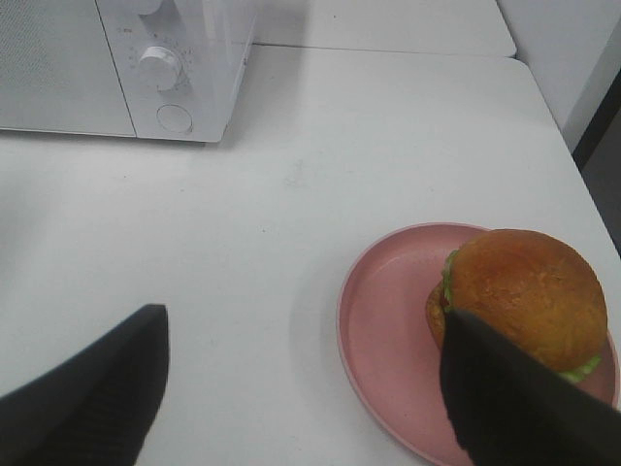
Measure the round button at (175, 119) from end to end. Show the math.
Real size ≈ 3.5 cm
Edges: (157, 119), (191, 119)
Size in pixels = 191 − 157 = 34 px
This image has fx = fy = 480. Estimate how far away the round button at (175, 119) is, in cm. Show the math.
Distance from the camera = focal length × real size / size in pixels = 480 × 3.5 / 34 = 49.4 cm
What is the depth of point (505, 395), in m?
0.093
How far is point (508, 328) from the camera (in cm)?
29.0
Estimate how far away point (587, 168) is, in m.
0.588
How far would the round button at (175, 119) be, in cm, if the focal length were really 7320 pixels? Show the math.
Distance from the camera = focal length × real size / size in pixels = 7320 × 3.5 / 34 = 753.5 cm
